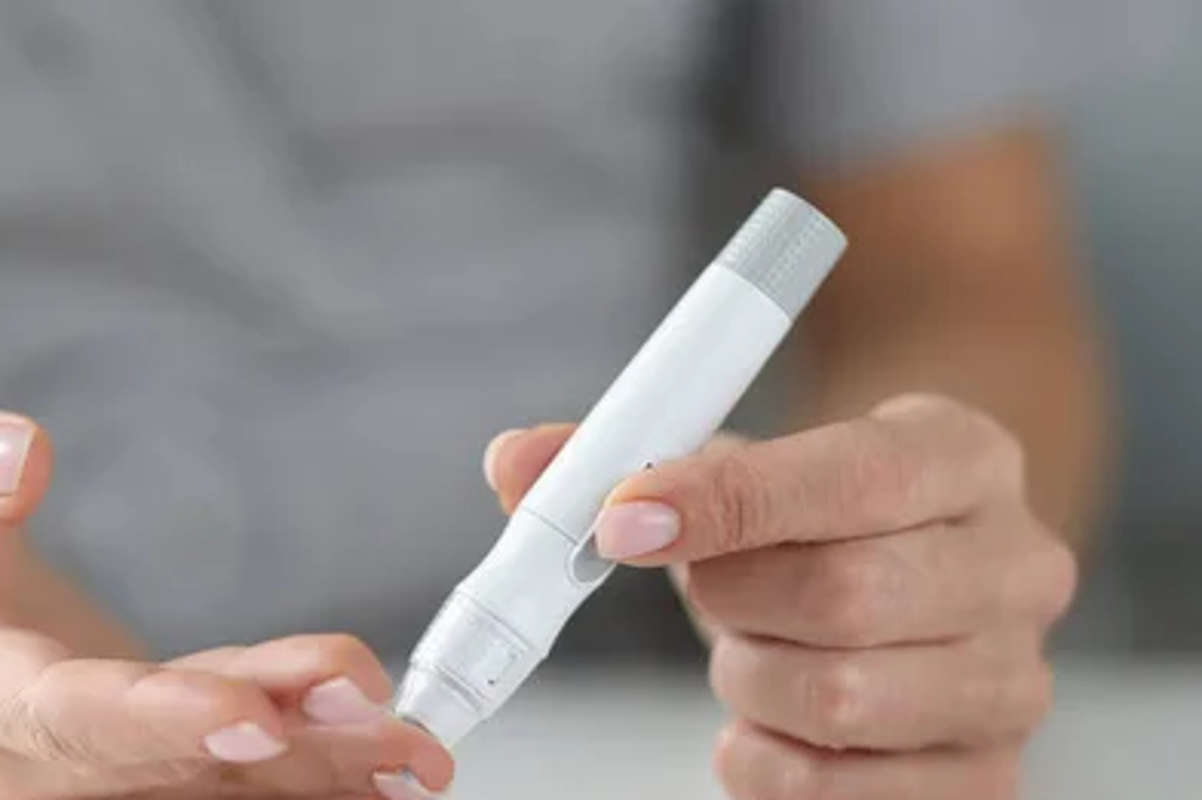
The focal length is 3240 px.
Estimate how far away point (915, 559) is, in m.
0.613
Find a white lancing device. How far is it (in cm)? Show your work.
Pixel: (611, 455)
Opposite edges: (421, 724), (814, 209)
Apparent span = √((814 − 421)² + (724 − 209)²) = 648 px
Actual span ≈ 11.4 cm
Depth = focal length × actual span / apparent span = 3240 × 11.4 / 648 = 57.0 cm
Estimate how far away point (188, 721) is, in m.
0.543
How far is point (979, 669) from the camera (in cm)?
62.4
